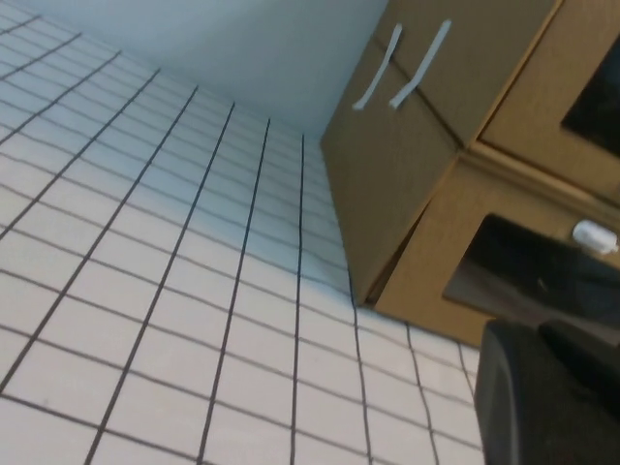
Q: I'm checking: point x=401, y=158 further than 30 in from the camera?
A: nope
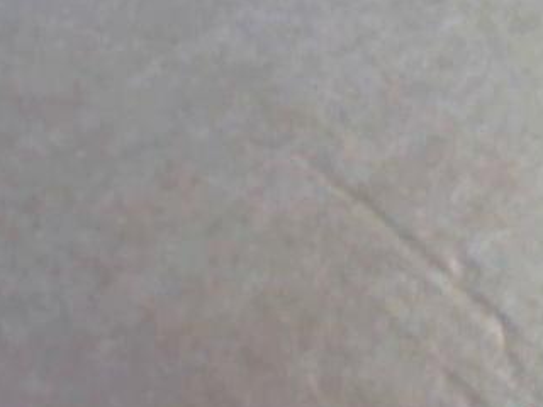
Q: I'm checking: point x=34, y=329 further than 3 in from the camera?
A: yep
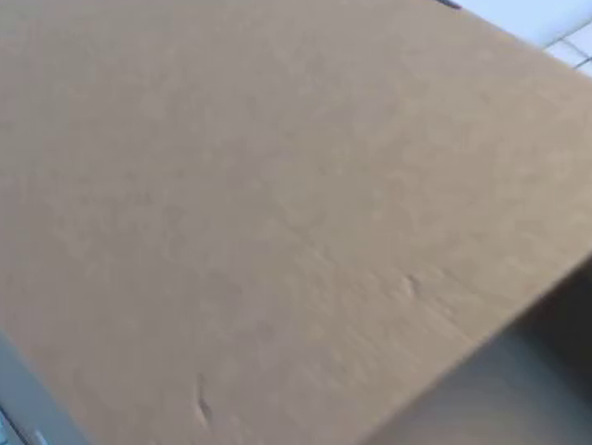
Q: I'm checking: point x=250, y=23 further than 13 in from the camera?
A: yep
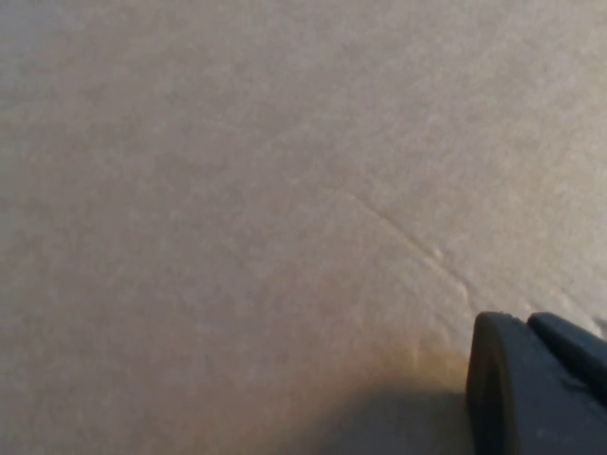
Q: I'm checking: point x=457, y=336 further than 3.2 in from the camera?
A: yep
